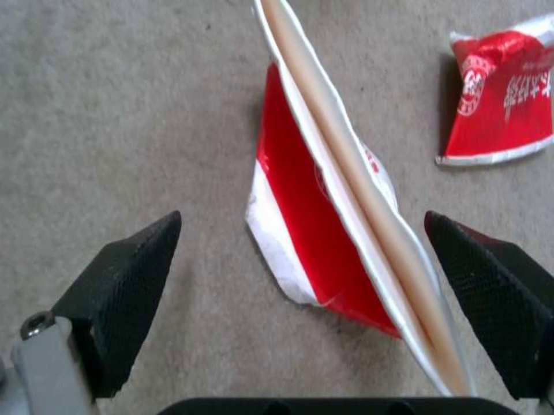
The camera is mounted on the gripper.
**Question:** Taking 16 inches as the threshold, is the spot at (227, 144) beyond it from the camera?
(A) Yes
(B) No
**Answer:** B

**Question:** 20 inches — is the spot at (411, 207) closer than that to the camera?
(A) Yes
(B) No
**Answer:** A

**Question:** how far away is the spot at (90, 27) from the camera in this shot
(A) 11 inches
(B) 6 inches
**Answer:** B

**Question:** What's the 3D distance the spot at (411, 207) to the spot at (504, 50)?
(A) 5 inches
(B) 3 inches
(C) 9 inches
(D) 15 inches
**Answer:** A

